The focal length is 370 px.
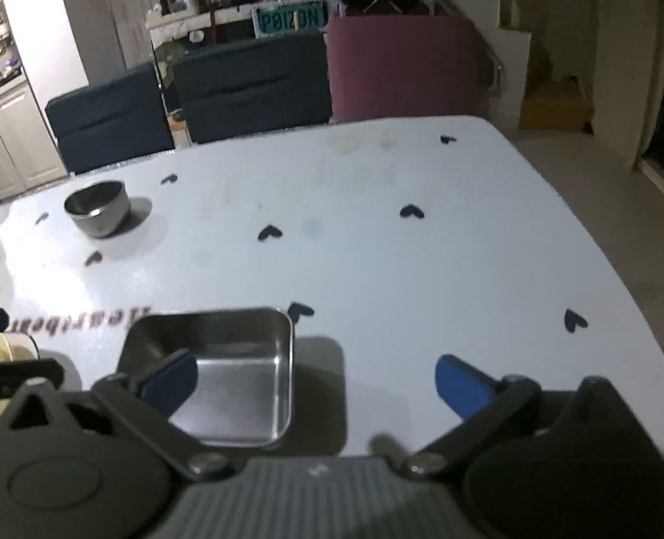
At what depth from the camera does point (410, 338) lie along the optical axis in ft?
1.044

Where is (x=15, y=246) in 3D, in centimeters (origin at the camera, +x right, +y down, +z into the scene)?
(-55.1, -4.2, 47.5)

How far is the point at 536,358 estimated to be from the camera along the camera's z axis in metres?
0.290

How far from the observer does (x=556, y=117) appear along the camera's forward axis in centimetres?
214.4

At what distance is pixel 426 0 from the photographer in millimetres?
1539

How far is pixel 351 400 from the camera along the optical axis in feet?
0.932

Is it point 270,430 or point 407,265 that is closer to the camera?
point 270,430

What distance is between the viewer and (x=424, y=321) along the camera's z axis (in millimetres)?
328

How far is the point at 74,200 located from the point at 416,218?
47.7 cm

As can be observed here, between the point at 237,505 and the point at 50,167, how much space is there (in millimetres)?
2846

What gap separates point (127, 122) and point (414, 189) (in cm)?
82.5

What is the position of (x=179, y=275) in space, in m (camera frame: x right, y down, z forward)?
(-0.170, 0.007, 0.392)

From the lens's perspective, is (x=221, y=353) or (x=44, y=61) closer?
(x=221, y=353)

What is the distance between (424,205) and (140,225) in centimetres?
37.8

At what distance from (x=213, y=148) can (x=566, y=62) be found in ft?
8.984

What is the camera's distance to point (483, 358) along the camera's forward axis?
29.7 centimetres

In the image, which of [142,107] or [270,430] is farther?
[142,107]

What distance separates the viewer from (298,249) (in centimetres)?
40.5

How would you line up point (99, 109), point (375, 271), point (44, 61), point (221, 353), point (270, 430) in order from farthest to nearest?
point (44, 61)
point (99, 109)
point (375, 271)
point (221, 353)
point (270, 430)

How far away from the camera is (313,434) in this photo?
0.266 metres

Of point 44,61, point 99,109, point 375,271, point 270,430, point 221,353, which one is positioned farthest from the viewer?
point 44,61

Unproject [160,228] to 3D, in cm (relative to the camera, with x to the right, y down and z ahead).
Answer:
(-22.6, -5.5, 45.3)

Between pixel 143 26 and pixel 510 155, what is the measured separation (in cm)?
243.8
